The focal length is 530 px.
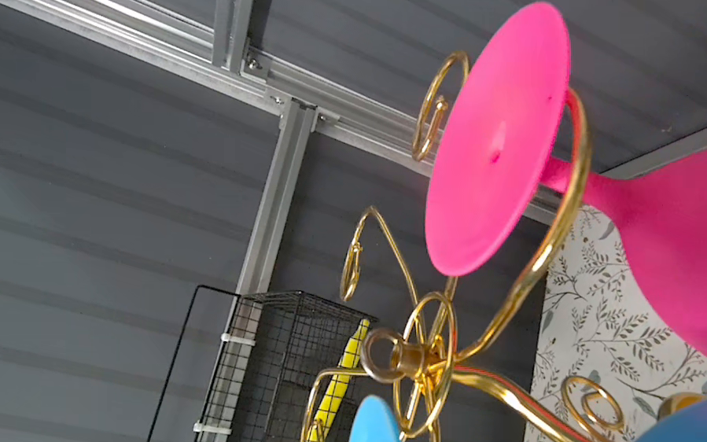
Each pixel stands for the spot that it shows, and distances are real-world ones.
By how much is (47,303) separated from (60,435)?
0.398 feet

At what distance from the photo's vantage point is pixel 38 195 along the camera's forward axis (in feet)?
1.92

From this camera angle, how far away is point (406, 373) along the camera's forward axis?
0.696ft

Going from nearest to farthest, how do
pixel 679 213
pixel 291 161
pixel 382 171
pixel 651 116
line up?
1. pixel 679 213
2. pixel 651 116
3. pixel 291 161
4. pixel 382 171

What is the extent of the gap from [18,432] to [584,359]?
583 millimetres

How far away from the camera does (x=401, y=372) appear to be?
0.21m

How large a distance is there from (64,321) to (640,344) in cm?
58.0

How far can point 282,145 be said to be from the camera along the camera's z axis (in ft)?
2.12

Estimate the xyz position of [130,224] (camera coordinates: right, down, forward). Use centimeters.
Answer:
(-23.2, 0.7, 60.1)

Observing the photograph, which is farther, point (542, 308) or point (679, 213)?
point (542, 308)

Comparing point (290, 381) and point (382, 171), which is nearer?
point (290, 381)

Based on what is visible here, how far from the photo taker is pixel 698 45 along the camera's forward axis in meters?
0.43

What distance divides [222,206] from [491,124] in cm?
51.1

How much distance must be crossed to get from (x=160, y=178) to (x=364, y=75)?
25.0 centimetres

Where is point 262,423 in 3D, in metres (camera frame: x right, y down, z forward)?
(-0.097, 0.209, 0.580)

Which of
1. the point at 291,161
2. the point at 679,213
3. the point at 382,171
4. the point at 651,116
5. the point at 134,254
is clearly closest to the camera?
the point at 679,213

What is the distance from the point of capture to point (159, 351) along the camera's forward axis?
582 millimetres

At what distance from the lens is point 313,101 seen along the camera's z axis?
65.7 cm

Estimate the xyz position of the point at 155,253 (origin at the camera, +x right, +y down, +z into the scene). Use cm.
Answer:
(-20.8, 3.6, 60.2)

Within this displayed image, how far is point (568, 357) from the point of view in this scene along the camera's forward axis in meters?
0.60

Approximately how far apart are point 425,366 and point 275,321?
1.363 feet

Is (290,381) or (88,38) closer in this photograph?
(290,381)

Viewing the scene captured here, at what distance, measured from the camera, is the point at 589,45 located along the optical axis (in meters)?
0.47
